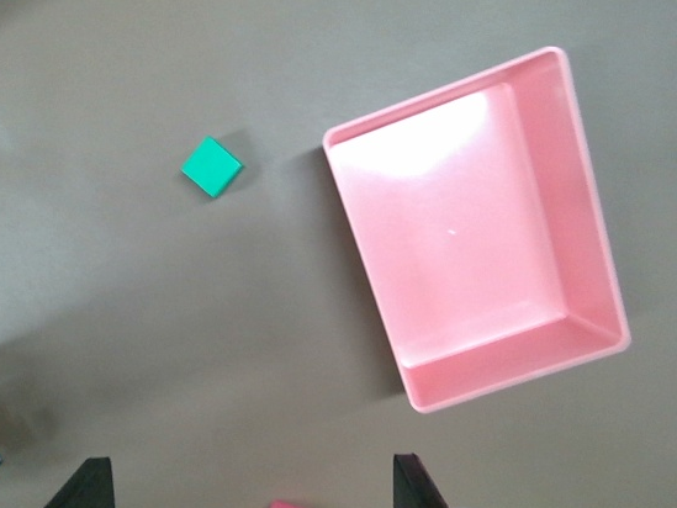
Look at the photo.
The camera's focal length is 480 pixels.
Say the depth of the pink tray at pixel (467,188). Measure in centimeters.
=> 57.1 centimeters.
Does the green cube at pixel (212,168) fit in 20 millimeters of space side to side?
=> No.
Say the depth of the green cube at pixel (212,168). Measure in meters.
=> Around 0.525 meters.
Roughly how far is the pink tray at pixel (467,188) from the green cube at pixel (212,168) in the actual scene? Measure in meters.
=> That's roughly 0.303 meters.
